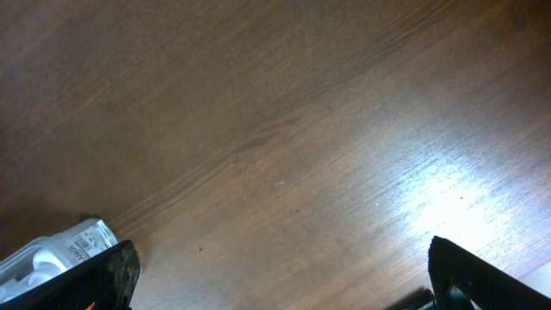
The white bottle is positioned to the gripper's left.
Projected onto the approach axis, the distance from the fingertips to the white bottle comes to 157mm.
